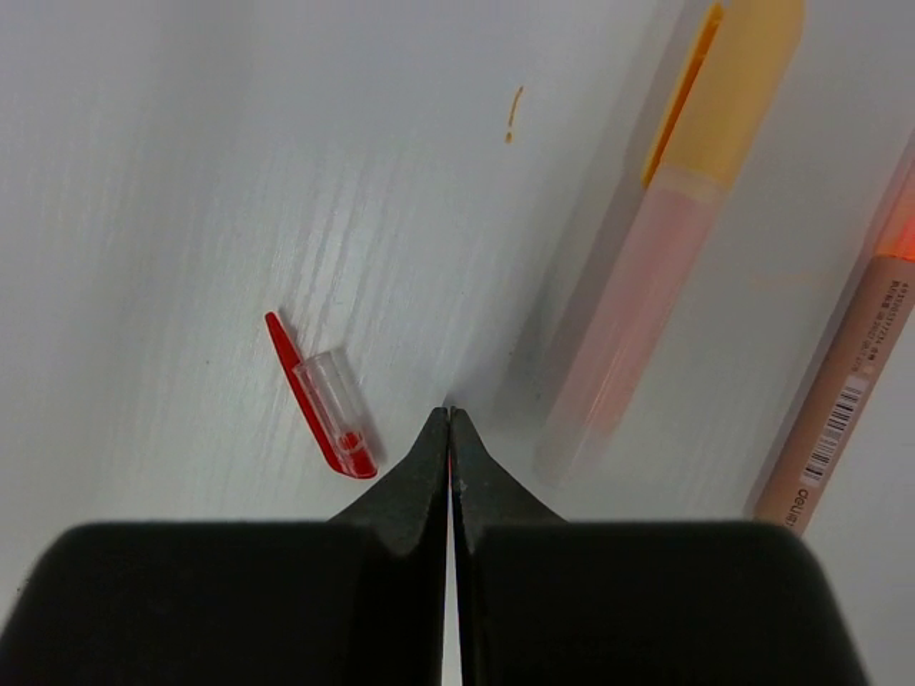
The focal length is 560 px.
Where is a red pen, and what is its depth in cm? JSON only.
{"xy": [325, 396], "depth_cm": 15.5}
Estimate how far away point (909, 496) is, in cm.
15.0
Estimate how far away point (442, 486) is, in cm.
9.6
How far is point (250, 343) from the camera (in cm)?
15.4
